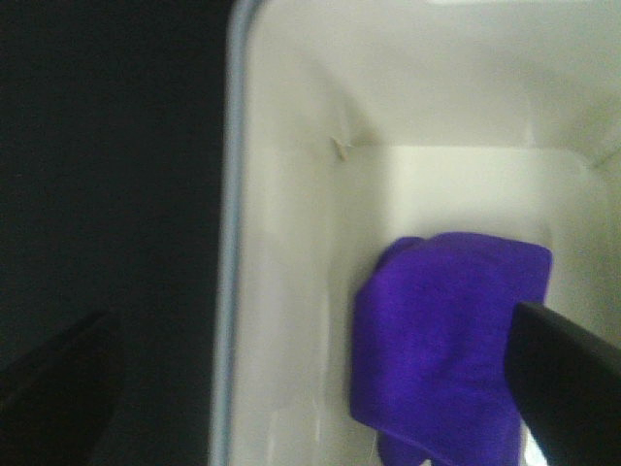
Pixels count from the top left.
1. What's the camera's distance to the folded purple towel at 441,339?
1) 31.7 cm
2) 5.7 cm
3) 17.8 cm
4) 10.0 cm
1) 31.7 cm
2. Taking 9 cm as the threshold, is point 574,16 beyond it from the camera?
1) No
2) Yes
2) Yes
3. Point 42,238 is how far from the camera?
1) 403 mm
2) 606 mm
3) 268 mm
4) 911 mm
1) 403 mm
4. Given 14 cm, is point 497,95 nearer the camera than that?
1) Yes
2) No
2) No
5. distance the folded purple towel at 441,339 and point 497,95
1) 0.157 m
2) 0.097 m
1) 0.157 m
